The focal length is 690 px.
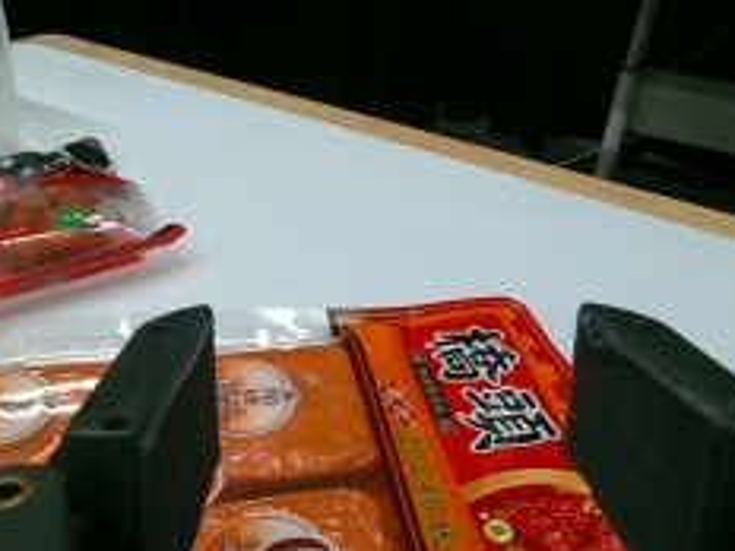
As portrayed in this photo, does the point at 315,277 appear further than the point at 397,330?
Yes

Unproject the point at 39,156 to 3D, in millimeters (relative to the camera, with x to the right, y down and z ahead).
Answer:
(-197, -71, 406)

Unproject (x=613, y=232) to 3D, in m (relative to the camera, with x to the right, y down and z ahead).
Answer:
(0.135, -0.023, 0.388)

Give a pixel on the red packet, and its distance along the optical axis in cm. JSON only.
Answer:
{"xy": [39, 216], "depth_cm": 32.7}

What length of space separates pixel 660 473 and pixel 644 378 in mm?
11

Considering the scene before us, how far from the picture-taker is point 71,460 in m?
0.066

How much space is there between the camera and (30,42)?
68.4 centimetres

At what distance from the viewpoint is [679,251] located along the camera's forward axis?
0.374 metres

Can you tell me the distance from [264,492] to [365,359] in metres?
0.072

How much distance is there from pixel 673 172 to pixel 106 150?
6.452 ft

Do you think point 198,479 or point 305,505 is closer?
point 198,479

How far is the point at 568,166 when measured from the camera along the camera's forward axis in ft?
6.723

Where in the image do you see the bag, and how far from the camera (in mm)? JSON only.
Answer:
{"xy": [331, 479], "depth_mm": 207}

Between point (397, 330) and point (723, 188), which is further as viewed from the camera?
point (723, 188)

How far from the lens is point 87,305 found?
30.7cm

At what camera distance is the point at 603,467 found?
0.092 meters

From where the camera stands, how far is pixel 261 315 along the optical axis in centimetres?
30.9

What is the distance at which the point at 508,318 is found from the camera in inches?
11.67

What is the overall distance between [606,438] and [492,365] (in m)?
0.180
